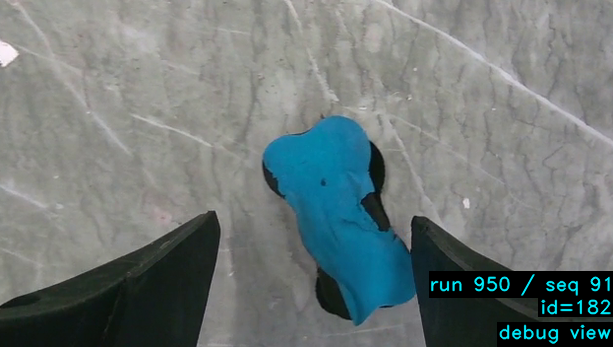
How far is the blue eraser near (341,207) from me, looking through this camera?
0.146 meters
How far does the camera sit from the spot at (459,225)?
0.169 meters
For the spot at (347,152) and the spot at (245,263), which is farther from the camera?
The spot at (245,263)
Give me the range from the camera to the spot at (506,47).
0.154 meters
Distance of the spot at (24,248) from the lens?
0.174 meters
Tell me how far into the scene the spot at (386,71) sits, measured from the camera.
0.157 meters
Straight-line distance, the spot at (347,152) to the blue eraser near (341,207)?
0.019 meters
